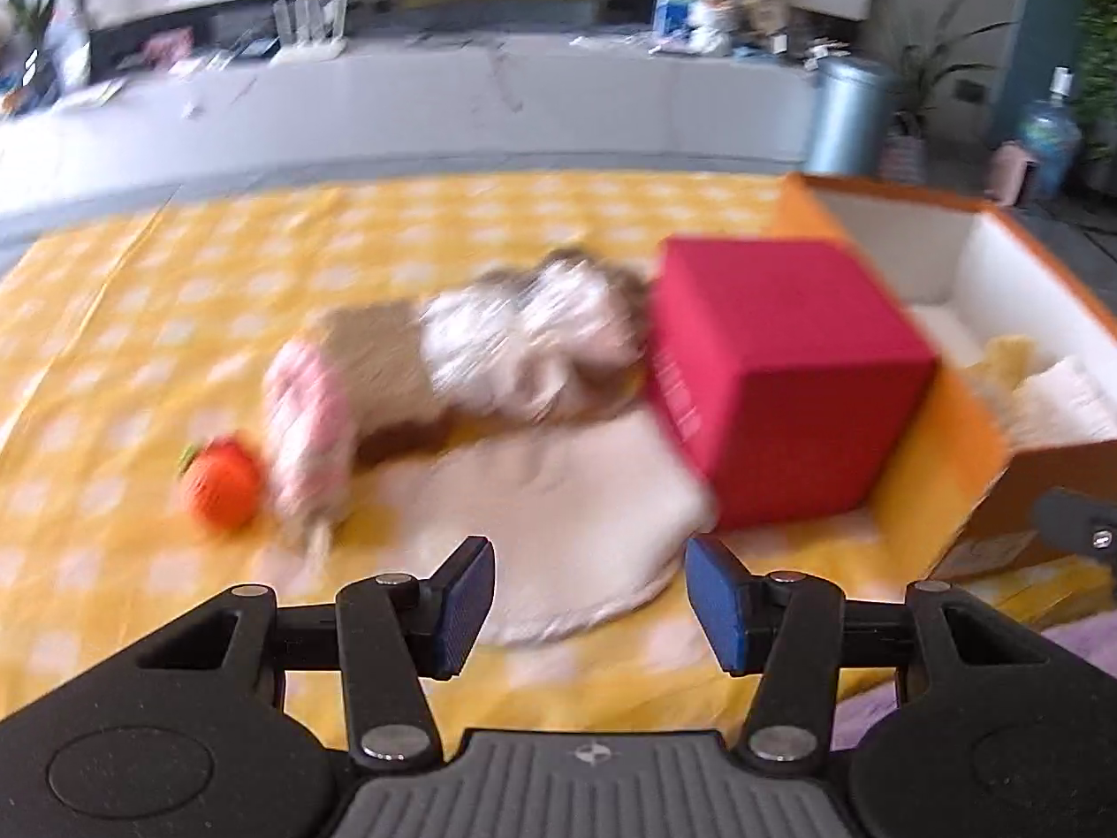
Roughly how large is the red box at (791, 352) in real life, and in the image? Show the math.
Physical size ≈ 15.3 cm
Edge pixels: (789, 520), (794, 241)
Size in the image = √((794 - 789)² + (520 - 241)²) = 279 px
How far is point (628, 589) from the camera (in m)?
0.302
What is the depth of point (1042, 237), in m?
1.845
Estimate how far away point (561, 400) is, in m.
0.346
